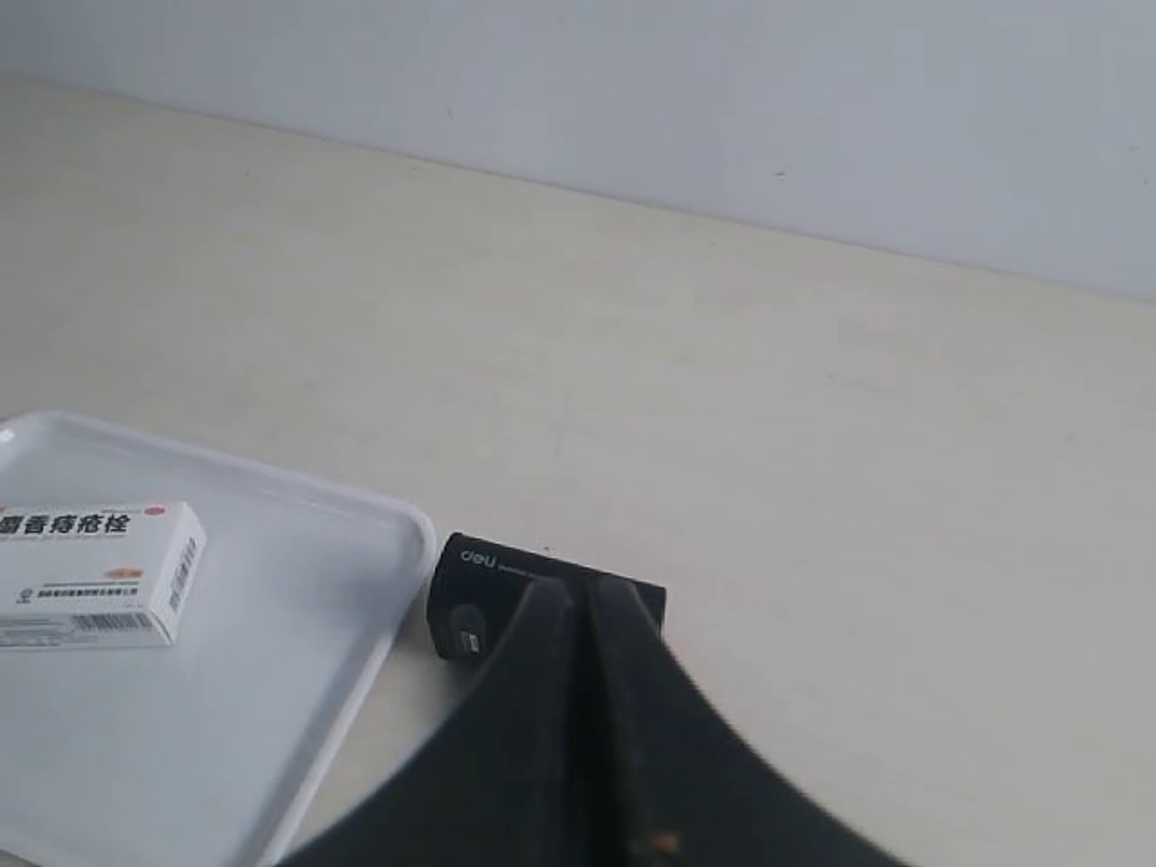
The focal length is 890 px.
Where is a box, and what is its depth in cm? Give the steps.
Position in the image: (94, 573)
Endpoints: (102, 506), (104, 646)
Size in the image = sqrt((104 - 102)^2 + (646 - 506)^2) = 140 px
Physical size ≈ 6.4 cm
Distance = focal length * physical size / size in the image = 890 * 6.4 / 140 = 40.7 cm
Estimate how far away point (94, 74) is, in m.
0.77
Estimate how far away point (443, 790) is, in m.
0.07
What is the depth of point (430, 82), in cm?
64.9
